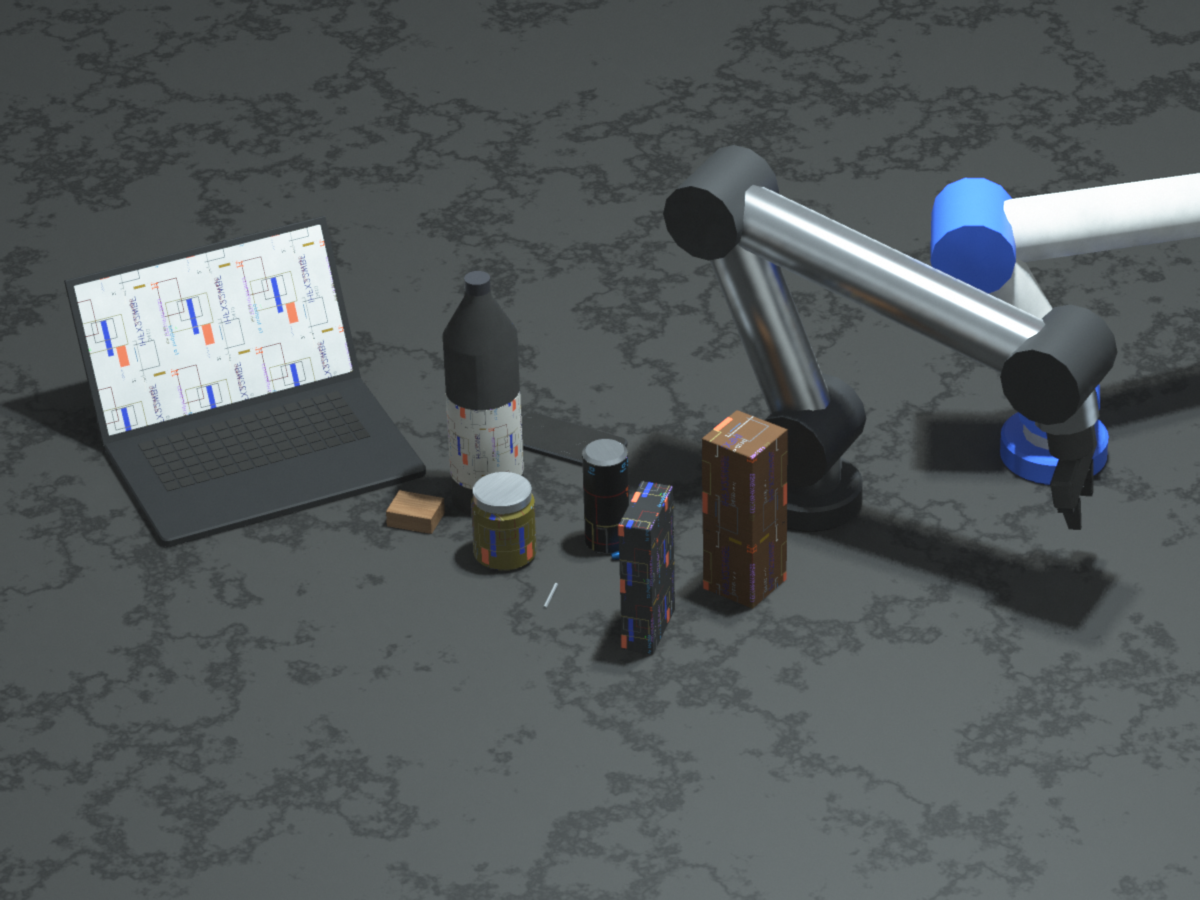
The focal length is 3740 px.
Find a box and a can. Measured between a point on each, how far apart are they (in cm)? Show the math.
Box: at (744, 508), depth ≈ 424.4 cm
Can: at (604, 493), depth ≈ 435.7 cm
Gap across the image ≈ 15.9 cm
Depth gap = 435.7 − 424.4 = 11.3 cm
Distance = √(gap across the image² + depth gap²) = √(15.9² + 11.3²) = 19.5 cm
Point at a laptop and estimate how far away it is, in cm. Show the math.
Location: (233, 383)
Edge pixels: (97, 418), (353, 348)
Apparent span = √((353 − 97)² + (418 − 348)²) = 265 px
Actual span ≈ 33.7 cm
Depth = focal length × actual span / apparent span = 3740 × 33.7 / 265 = 475.6 cm
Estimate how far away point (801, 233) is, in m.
4.246
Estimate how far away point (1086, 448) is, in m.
4.214
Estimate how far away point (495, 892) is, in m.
3.925
